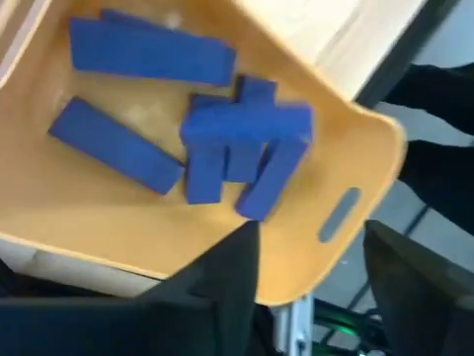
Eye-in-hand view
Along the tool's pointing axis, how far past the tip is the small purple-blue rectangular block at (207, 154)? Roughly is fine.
12 cm
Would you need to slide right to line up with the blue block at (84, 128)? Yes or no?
No
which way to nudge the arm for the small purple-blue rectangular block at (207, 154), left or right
Left
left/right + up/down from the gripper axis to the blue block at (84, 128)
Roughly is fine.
12 cm to the left and 2 cm up
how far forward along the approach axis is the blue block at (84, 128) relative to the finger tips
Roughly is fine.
8 cm
